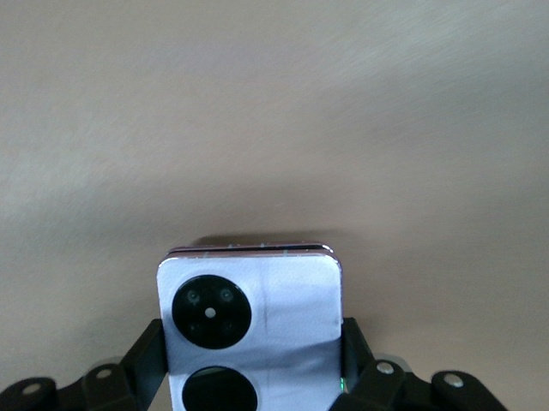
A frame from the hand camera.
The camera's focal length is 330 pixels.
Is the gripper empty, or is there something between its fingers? There is a phone between the gripper's fingers.
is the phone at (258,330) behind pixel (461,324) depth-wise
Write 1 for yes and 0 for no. 0
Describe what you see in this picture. A pale, shiny phone with large round black camera areas on its back sits between two black gripper fingers, in front of a plain beige-grey surface.
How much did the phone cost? Can't tell from the photo.
